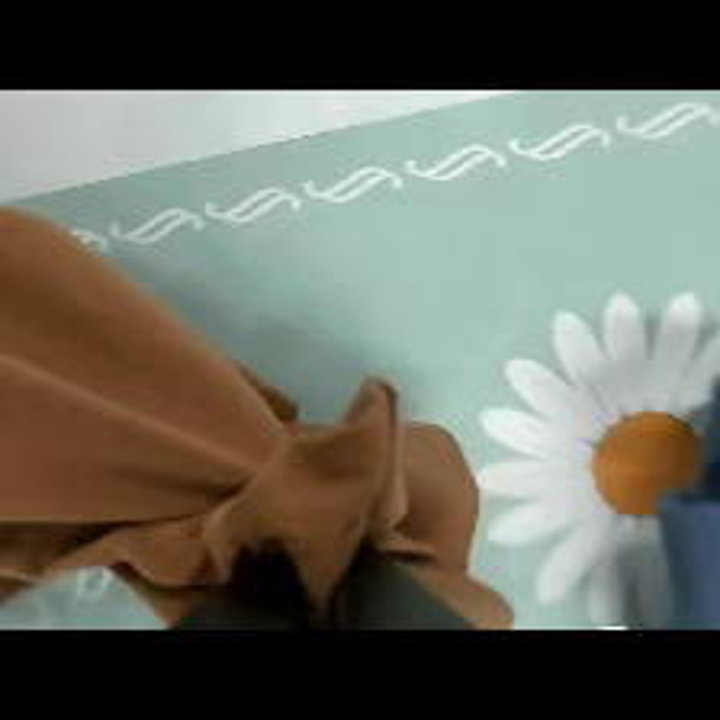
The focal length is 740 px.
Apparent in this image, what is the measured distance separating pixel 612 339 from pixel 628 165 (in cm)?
5.8

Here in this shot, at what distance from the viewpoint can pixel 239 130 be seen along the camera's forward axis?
258mm

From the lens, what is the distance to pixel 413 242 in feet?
0.844

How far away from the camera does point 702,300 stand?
251 millimetres

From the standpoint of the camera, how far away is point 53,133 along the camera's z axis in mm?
265

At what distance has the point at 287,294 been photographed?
0.265 meters

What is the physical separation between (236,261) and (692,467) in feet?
0.583

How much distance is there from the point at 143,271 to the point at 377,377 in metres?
0.094

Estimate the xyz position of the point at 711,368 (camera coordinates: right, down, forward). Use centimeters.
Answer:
(13.7, -1.1, 25.5)

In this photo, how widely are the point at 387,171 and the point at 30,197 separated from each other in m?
0.129

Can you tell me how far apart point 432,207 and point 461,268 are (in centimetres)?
2.3

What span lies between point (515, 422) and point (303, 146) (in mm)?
124

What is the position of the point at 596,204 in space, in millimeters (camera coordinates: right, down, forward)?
(96, -66, 249)

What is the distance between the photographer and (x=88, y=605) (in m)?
0.297

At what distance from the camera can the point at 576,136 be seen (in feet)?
0.809

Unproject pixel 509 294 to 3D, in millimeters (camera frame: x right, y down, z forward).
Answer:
(69, -37, 257)

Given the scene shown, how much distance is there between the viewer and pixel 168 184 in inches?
10.35

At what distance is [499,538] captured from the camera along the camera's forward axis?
0.276 m
